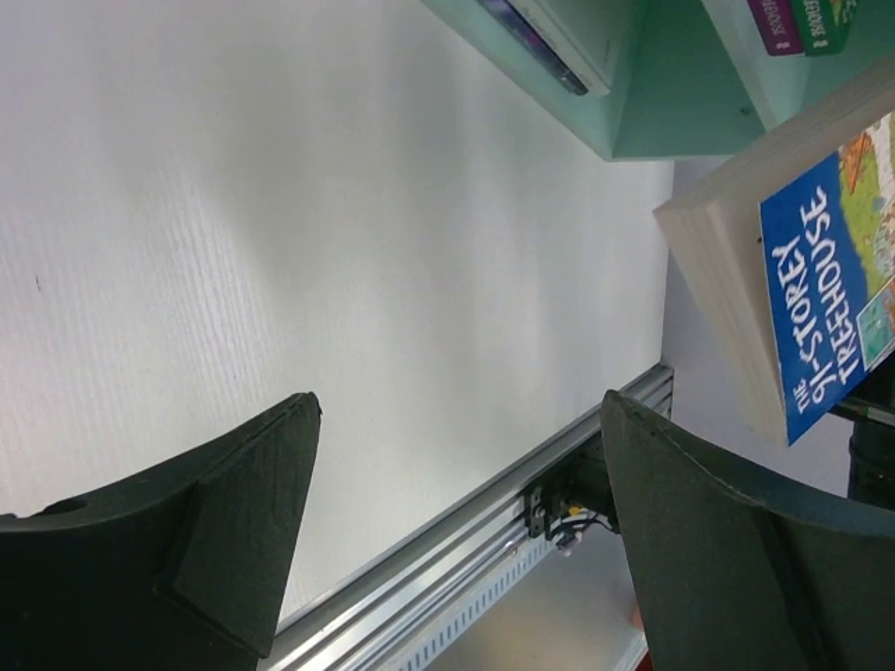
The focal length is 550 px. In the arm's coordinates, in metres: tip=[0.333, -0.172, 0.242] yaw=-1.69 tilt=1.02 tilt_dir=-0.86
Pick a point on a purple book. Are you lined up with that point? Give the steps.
Purple book: pixel (775, 20)
Where the gripper would land if lowered straight down: (159, 320)
Offset right in the image ≈ 0.324 m
Offset up in the image ≈ 0.183 m
Image right, in the arm's axes = (cos(yaw), sin(yaw)) = (cos(-1.69), sin(-1.69)) = (-0.119, -0.993)
Image up, in the arm's axes = (-sin(yaw), cos(yaw)) = (0.993, -0.119)
Move = offset right × image right + offset up × image up = 0.324 × (-0.119, -0.993) + 0.183 × (0.993, -0.119) = (0.143, -0.344) m
Goal = tip + move = (0.333, -0.172) + (0.143, -0.344) = (0.476, -0.516) m
Length of the move = √(0.143² + (-0.344)²) = 0.373 m
Lined up (within 0.02 m)? 0.373 ≥ 0.02, so no
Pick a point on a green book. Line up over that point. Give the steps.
Green book: pixel (825, 34)
Where the gripper would land if lowered straight down: (159, 320)
Offset right in the image ≈ 0.354 m
Offset up in the image ≈ 0.175 m
Image right, in the arm's axes = (cos(yaw), sin(yaw)) = (cos(-1.69), sin(-1.69)) = (-0.119, -0.993)
Image up, in the arm's axes = (-sin(yaw), cos(yaw)) = (0.993, -0.119)
Move = offset right × image right + offset up × image up = 0.354 × (-0.119, -0.993) + 0.175 × (0.993, -0.119) = (0.132, -0.372) m
Goal = tip + move = (0.333, -0.172) + (0.132, -0.372) = (0.465, -0.544) m
Length of the move = √(0.132² + (-0.372)²) = 0.395 m
Lined up already (within 0.02 m)? 0.395 ≥ 0.02, so no
